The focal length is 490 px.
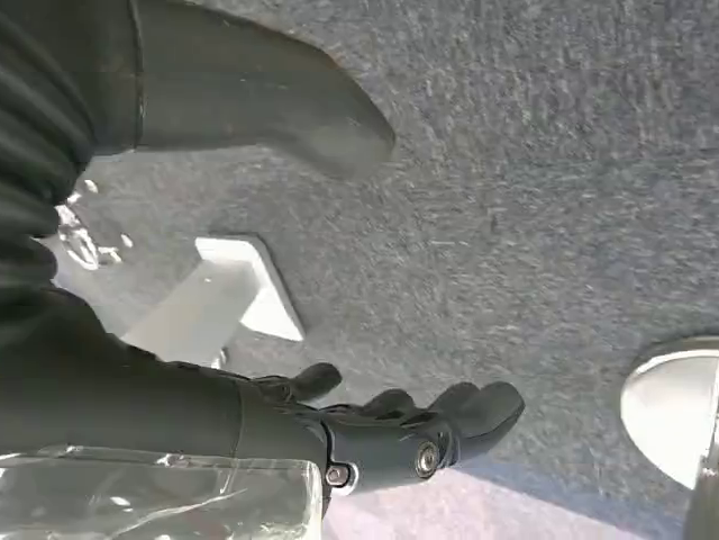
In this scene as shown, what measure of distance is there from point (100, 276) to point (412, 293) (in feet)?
5.240

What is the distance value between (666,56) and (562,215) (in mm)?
240

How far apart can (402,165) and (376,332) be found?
1.449ft

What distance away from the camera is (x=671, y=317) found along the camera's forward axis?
66.7 centimetres

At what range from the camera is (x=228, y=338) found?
1.193 metres

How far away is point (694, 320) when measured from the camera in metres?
0.647

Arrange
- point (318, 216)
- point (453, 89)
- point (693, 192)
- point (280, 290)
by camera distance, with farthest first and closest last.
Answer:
point (280, 290)
point (318, 216)
point (453, 89)
point (693, 192)

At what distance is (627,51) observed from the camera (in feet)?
1.742

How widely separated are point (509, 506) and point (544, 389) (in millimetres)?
462

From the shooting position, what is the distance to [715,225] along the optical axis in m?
0.569

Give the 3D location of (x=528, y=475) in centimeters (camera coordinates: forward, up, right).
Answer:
(106.3, -46.2, 38.1)

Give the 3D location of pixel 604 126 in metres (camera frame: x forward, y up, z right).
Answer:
(0.589, 0.180, 0.308)

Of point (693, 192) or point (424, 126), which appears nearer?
point (693, 192)

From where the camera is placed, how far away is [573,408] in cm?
87.5

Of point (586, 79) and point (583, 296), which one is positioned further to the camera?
point (583, 296)

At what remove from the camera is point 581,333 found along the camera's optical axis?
0.777 metres

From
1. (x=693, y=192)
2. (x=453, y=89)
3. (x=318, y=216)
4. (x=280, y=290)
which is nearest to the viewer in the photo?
(x=693, y=192)

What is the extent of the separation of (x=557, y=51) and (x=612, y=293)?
355 millimetres

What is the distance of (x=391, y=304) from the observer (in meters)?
1.036

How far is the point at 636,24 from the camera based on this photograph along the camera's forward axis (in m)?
0.513

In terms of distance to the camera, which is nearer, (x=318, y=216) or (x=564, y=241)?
(x=564, y=241)

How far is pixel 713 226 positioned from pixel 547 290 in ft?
0.848

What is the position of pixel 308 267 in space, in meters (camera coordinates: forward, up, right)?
(1.150, 0.006, -0.117)
